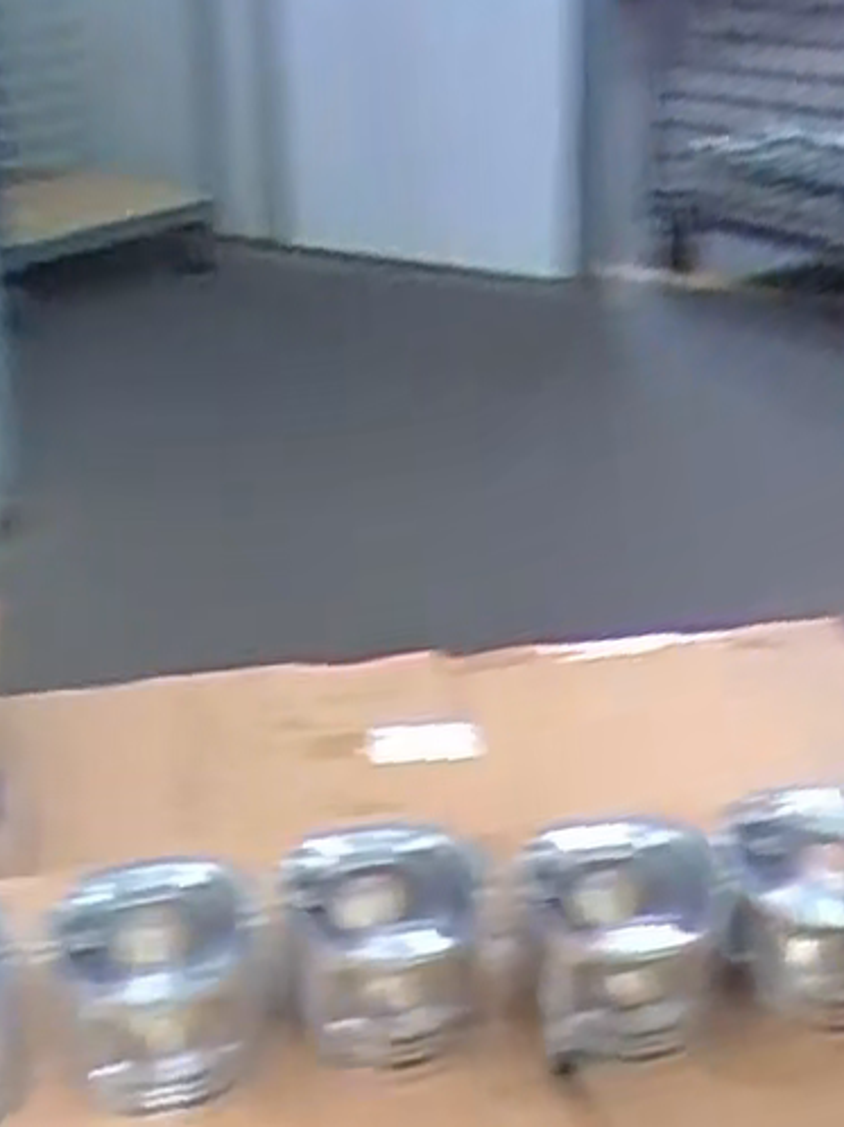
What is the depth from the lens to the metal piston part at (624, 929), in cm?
83.4
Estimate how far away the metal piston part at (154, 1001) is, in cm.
80.8
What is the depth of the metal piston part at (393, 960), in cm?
83.1
